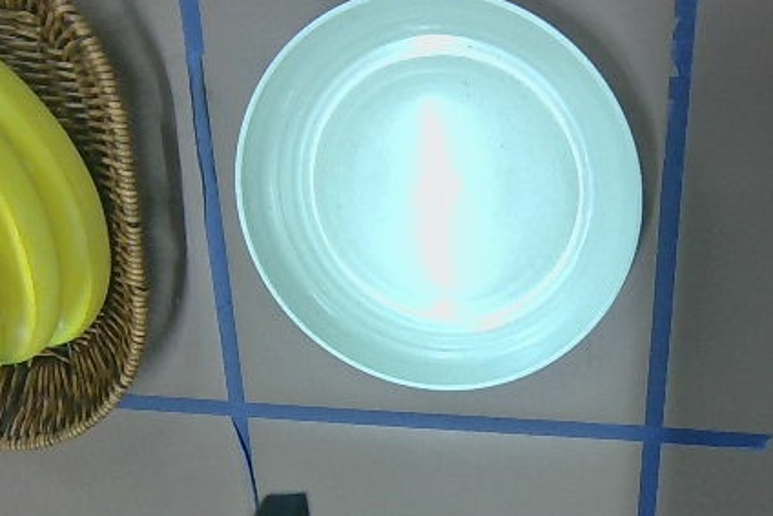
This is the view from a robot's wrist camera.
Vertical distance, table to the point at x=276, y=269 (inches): 0.9
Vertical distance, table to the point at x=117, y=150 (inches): 1.3
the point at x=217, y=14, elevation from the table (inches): 0.0
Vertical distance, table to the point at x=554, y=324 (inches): 0.7
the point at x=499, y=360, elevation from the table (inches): 0.8
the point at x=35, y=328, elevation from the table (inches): 2.9
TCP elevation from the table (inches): 11.0
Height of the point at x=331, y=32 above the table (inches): 0.8
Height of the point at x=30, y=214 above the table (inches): 2.7
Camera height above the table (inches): 16.3
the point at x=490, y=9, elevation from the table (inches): 0.9
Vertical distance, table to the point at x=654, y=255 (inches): 0.0
